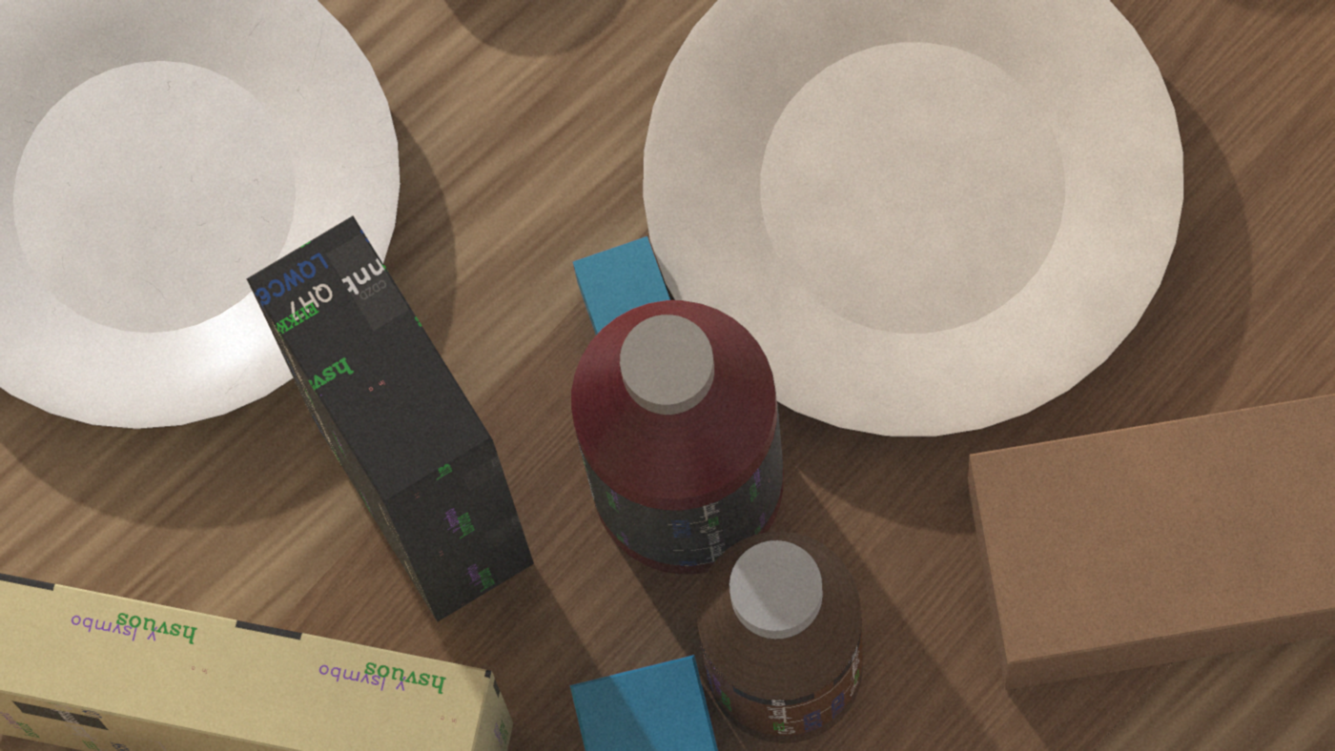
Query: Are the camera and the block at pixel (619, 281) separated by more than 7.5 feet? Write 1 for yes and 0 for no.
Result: 0
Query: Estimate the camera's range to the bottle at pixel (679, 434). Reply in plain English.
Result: Estimated at 5 feet.
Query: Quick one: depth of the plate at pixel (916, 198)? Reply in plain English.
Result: Around 6 feet.
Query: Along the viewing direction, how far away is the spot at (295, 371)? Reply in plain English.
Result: Close to 5 feet.
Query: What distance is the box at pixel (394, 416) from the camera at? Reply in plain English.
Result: The depth is 5 feet.
